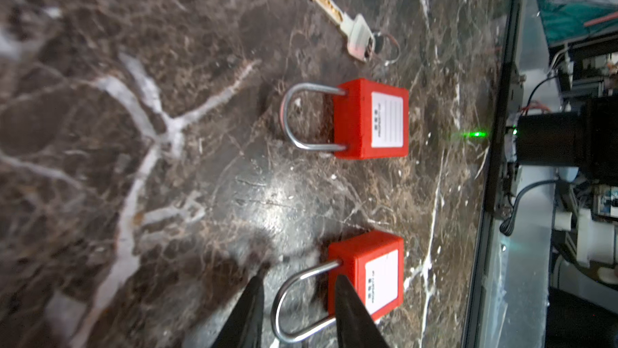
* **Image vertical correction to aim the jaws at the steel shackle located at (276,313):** Down.
